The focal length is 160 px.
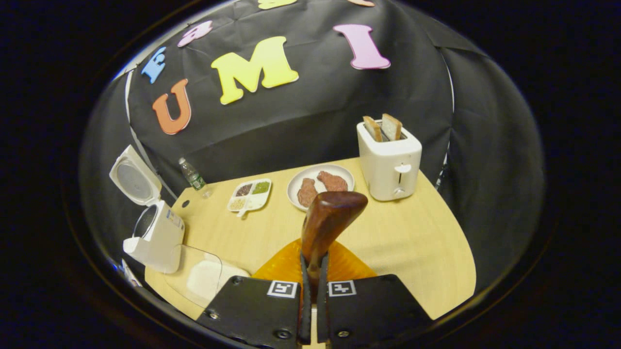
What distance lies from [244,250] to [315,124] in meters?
0.56

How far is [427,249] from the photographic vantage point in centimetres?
22.7

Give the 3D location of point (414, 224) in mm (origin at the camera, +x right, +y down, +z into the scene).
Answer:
(239, 123, 291)

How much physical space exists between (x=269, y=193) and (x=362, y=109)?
1.681 ft

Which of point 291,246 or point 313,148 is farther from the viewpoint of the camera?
point 313,148

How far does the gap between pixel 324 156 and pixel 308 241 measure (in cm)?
61.0

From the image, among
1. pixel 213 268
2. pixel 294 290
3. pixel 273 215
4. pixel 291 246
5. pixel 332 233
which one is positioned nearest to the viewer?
pixel 294 290

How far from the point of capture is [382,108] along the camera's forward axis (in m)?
0.55

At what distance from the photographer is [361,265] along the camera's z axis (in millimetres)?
91

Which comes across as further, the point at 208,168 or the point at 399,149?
the point at 208,168

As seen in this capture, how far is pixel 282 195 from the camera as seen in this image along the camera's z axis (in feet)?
1.61

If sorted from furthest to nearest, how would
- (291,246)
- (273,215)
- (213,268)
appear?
(273,215)
(213,268)
(291,246)

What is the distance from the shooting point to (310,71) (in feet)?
1.55

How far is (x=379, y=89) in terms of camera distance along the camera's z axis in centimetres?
49.7

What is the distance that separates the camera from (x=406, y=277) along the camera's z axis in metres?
0.20

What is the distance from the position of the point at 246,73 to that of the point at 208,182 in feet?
2.23

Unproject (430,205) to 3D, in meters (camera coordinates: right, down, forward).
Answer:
(0.306, 0.083, 0.314)

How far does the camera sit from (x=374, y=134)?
1.123 ft

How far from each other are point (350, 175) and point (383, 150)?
176 millimetres

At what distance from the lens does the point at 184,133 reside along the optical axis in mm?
579

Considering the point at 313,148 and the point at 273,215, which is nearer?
the point at 273,215

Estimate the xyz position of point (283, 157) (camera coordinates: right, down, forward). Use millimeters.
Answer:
(-127, -102, 687)

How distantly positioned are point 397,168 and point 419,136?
50.2cm
